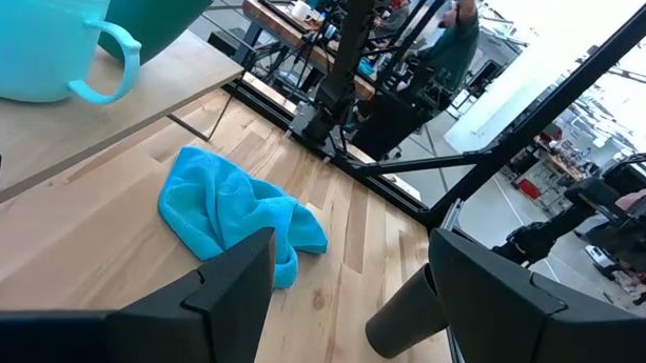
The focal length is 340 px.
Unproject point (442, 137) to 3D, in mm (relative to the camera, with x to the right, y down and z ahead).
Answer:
(1814, -674, 5179)

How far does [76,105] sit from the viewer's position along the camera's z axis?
0.27 metres

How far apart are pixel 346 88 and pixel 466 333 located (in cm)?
69.5

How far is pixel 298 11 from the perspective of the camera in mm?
2065

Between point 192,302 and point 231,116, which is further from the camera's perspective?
point 231,116

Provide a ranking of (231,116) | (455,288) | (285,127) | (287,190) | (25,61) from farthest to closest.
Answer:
(285,127) > (231,116) > (287,190) > (25,61) > (455,288)

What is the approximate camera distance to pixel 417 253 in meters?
0.74

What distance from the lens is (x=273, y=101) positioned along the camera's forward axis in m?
0.84

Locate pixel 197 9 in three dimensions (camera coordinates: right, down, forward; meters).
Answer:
(-0.121, -0.166, 0.332)

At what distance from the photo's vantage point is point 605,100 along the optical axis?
457.8 cm

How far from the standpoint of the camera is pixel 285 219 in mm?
453

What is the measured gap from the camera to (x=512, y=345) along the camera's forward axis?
2.58 inches

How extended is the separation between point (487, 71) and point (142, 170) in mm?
5393

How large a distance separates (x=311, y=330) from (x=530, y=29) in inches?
214.56

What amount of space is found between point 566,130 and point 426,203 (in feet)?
16.79

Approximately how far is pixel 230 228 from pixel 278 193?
4.64 inches

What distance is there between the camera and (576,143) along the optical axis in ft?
15.59

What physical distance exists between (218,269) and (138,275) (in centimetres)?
33.1

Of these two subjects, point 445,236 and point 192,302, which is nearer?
point 192,302

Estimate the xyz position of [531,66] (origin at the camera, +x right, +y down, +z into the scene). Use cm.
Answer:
(279.0, -153.6, 450.4)

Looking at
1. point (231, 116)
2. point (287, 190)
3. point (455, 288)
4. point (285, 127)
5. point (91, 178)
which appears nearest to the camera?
point (455, 288)

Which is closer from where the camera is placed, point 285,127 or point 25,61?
point 25,61

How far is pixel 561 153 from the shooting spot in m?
4.85
